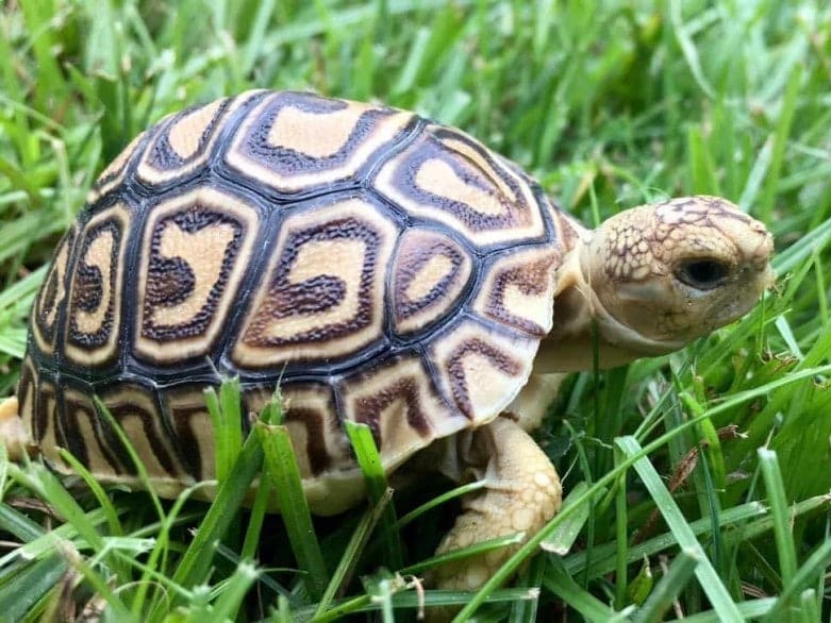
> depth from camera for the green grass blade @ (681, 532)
136 millimeters
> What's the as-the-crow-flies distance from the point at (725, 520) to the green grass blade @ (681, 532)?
7 millimeters
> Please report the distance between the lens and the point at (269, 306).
144 millimeters
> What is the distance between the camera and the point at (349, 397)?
142 millimeters
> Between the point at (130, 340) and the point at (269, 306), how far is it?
21 millimeters
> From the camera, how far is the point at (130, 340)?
149 millimeters
